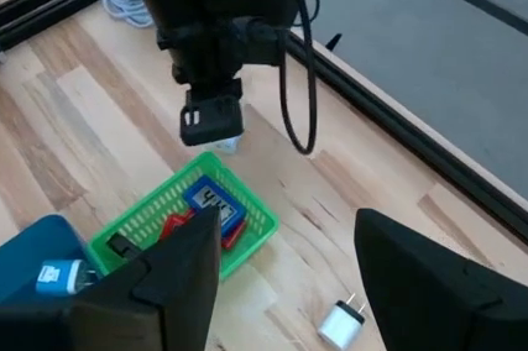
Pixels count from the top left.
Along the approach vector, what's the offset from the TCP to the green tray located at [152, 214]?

Around 272mm to go.

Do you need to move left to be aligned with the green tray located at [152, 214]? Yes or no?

yes

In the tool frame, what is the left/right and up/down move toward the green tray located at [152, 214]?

The gripper should go 114mm to the left and 146mm down.

